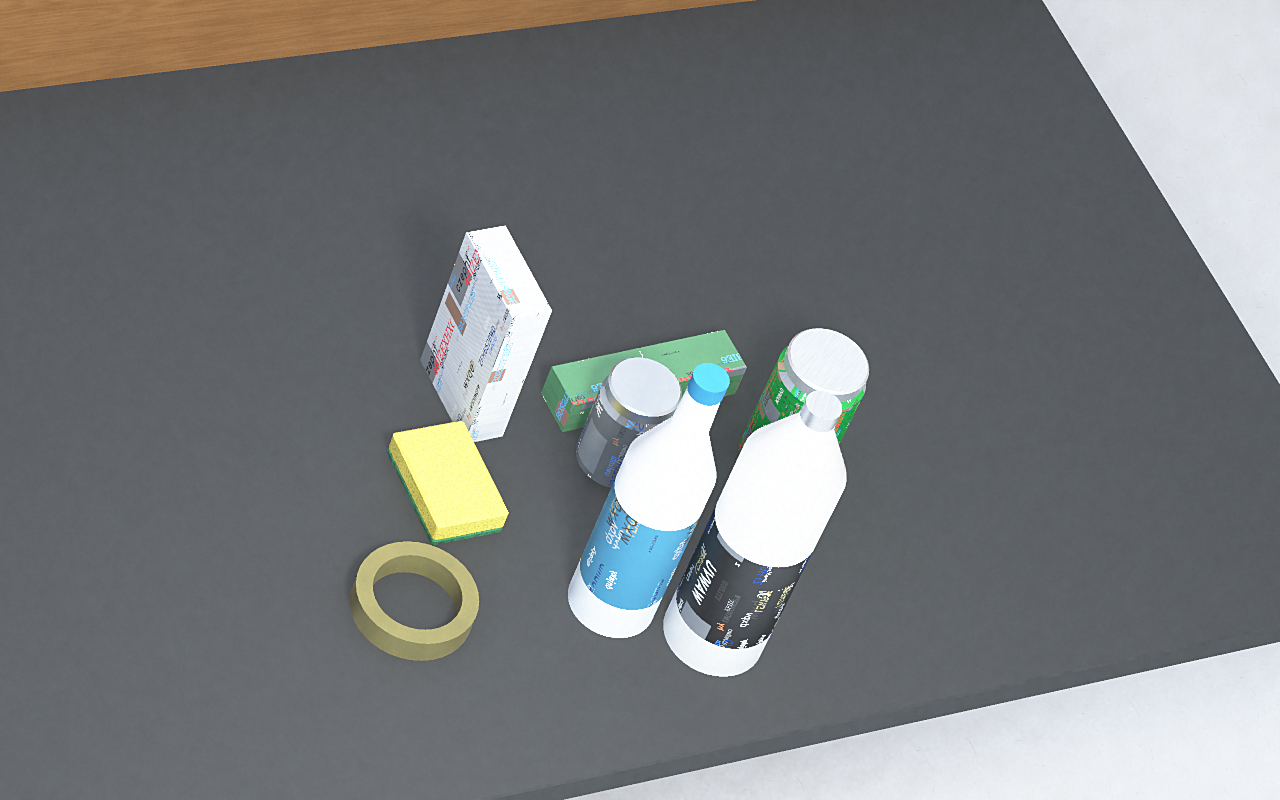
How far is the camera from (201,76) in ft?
11.818

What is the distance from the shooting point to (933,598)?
3.444 meters

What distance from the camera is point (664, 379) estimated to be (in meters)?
3.376

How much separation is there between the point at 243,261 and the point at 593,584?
0.455 metres

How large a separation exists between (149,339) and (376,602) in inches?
13.03

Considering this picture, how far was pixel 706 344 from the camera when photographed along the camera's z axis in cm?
350.7

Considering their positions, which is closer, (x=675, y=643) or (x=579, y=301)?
(x=675, y=643)

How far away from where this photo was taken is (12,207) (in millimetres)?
3441

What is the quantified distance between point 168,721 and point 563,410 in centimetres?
49.2

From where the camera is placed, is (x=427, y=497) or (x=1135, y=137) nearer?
(x=427, y=497)

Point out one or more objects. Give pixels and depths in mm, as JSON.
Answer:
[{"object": "bottle", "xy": [649, 514], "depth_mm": 3198}]

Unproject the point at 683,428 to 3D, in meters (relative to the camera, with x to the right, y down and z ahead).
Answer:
(0.035, 0.023, 3.151)

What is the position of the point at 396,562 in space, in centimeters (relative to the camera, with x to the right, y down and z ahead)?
(-20.2, 13.5, 328.8)

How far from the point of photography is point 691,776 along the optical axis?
4150 mm

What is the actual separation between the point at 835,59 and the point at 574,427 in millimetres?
588

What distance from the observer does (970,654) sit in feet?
11.205

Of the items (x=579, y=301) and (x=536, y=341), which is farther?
(x=579, y=301)

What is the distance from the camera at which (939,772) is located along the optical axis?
4243 millimetres
